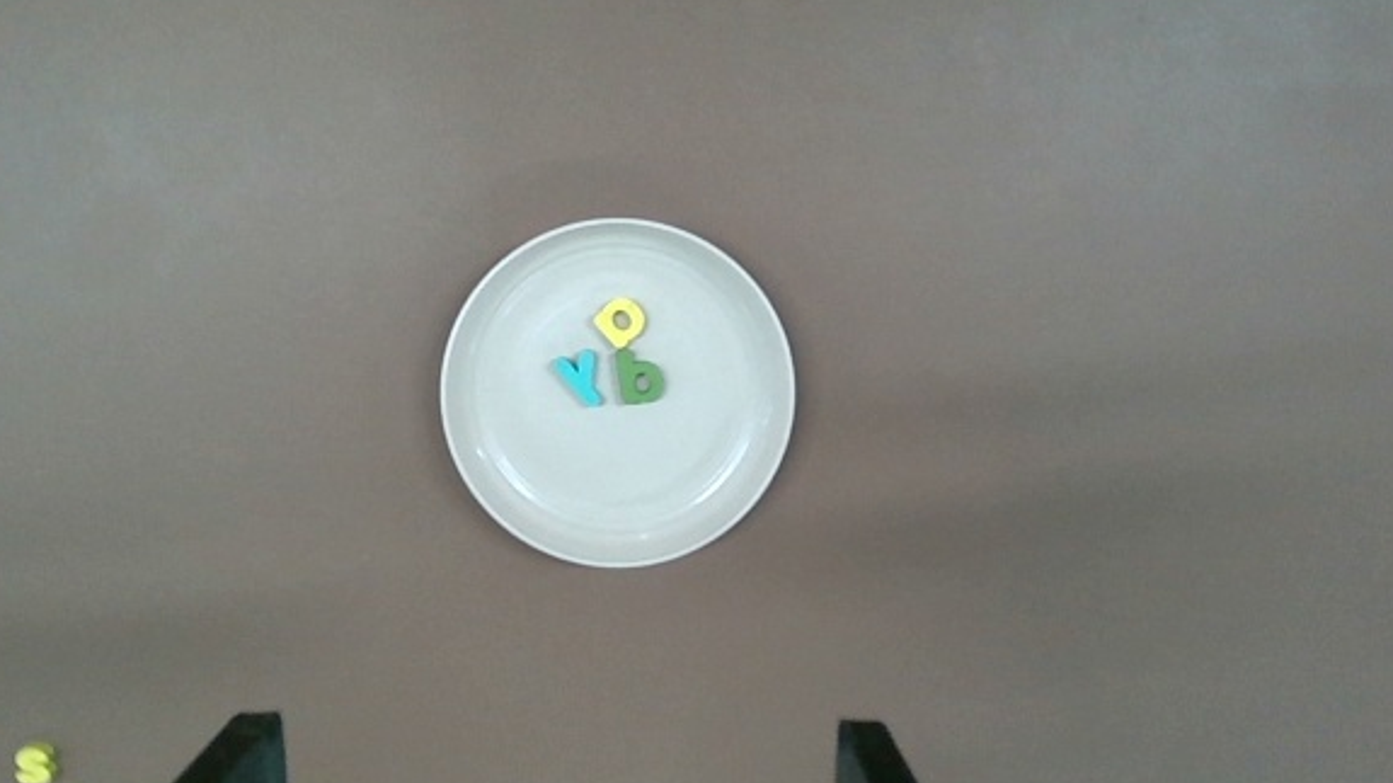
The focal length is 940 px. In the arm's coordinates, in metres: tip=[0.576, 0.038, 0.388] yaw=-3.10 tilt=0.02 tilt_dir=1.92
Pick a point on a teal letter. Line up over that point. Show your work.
Teal letter: pixel (580, 376)
Where the gripper would land: (601, 410)
Error right in the image ≈ -0.011 m
Error up in the image ≈ 0.021 m
Image right, in the arm's axes = (cos(yaw), sin(yaw)) = (cos(-3.10), sin(-3.10)) = (-0.999, -0.042)
Image up, in the arm's axes = (-sin(yaw), cos(yaw)) = (0.042, -0.999)
Move = error right * image right + error up * image up = -0.011 * (-0.999, -0.042) + 0.021 * (0.042, -0.999) = (0.012, -0.021) m
Goal = tip + move = (0.576, 0.038) + (0.012, -0.021) = (0.588, 0.017) m
Distance to move = sqrt(0.012^2 + (-0.021)^2) = 0.024 m
Lined up before moving (within 0.02 m)? 0.024 >= 0.02, so no
